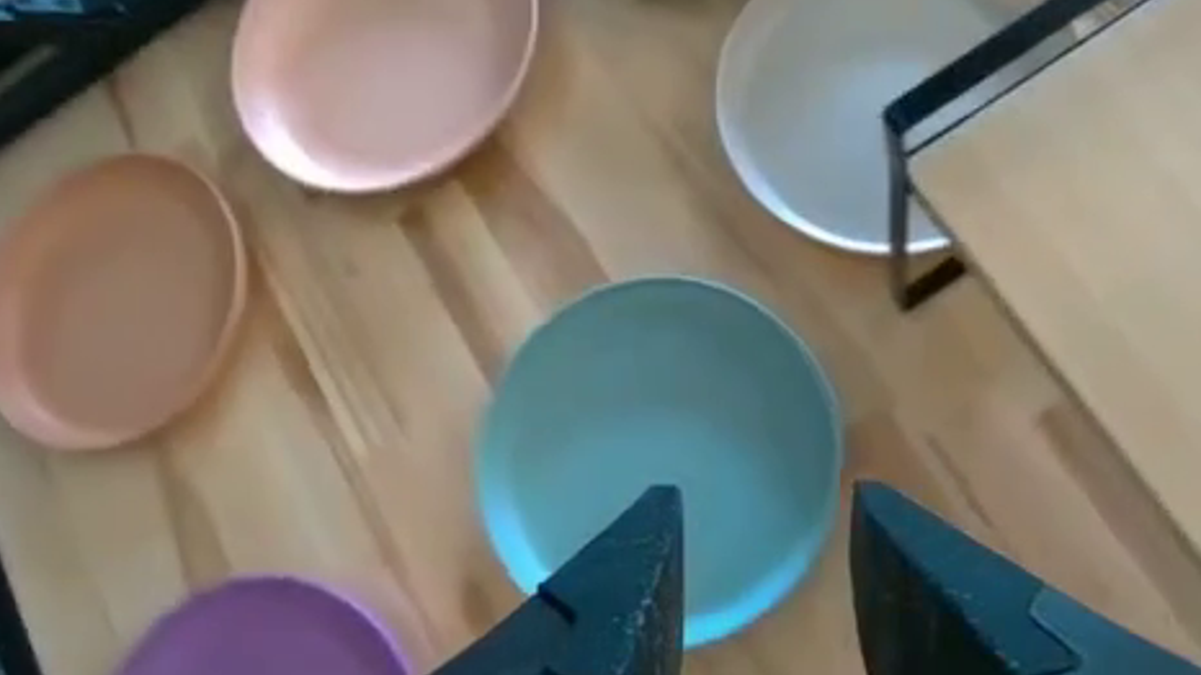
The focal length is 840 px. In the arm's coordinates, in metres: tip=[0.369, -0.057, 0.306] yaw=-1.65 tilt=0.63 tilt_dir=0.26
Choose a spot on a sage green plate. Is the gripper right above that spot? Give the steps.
Sage green plate: pixel (663, 449)
Spot straight below the gripper: (862, 559)
Gap right in the picture ≈ -0.100 m
Gap up in the picture ≈ 0.056 m
Picture right, in the arm's axes = (cos(yaw), sin(yaw)) = (cos(-1.65), sin(-1.65)) = (-0.079, -0.997)
Picture up, in the arm's axes = (-sin(yaw), cos(yaw)) = (0.997, -0.079)
Move = gap right * picture right + gap up * picture up = -0.100 * (-0.079, -0.997) + 0.056 * (0.997, -0.079) = (0.064, 0.095) m
New position = tip + move = (0.369, -0.057) + (0.064, 0.095) = (0.433, 0.038) m
Distance to move = sqrt(0.064^2 + 0.095^2) = 0.115 m
Lined up (within 0.02 m)? 0.115 >= 0.02, so no
